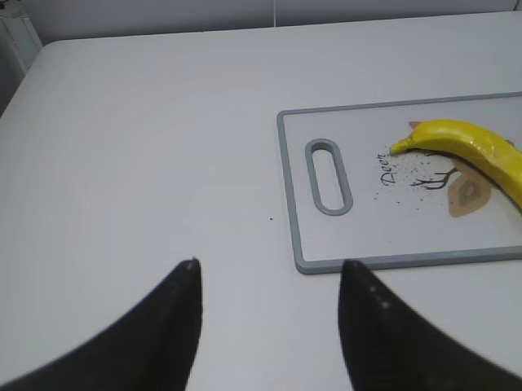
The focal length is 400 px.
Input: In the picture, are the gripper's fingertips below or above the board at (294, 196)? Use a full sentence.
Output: In the picture, the gripper's fingertips are below the board at (294, 196).
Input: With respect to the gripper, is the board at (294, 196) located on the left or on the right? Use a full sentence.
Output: Relative to the end effector, the board at (294, 196) falls on the right.
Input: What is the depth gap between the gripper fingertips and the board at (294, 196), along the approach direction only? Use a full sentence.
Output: Along where the gripper points, the separation between its tips and the board at (294, 196) is 285 mm.
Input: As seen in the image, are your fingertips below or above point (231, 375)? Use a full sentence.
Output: The fingertips appear above point (231, 375) in the image.
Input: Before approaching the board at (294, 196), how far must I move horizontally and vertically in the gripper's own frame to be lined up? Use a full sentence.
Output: The alignment correction needed for the board at (294, 196) in gripper coordinates is 28 mm to the right and 86 mm down.
